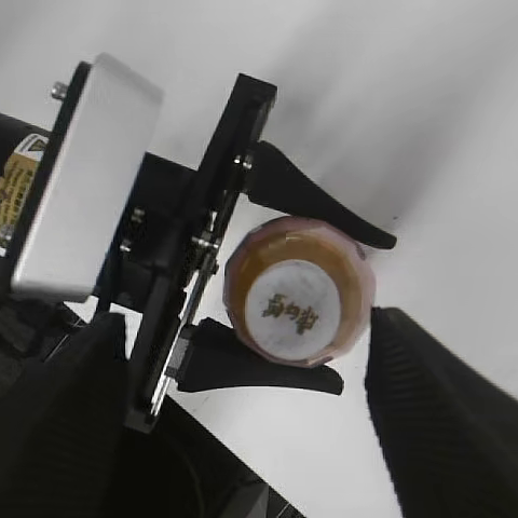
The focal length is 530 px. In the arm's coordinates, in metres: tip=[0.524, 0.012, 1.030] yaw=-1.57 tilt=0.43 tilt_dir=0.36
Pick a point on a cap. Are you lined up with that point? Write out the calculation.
Cap: at (294, 304)
Going straight down, the gripper lands at: (267, 319)
Error right in the image ≈ 0.008 m
Error up in the image ≈ 0.005 m
Image right, in the arm's axes = (cos(yaw), sin(yaw)) = (cos(-1.57), sin(-1.57)) = (0.001, -1.000)
Image up, in the arm's axes = (-sin(yaw), cos(yaw)) = (1.000, 0.001)
Move = error right × image right + error up × image up = 0.008 × (0.001, -1.000) + 0.005 × (1.000, 0.001) = (0.005, -0.008) m
Goal = tip + move = (0.524, 0.012) + (0.005, -0.008) = (0.529, 0.004) m
Length of the move = √(0.005² + (-0.008)²) = 0.009 m
Lined up (within 0.02 m)? 0.009 < 0.02, so yes
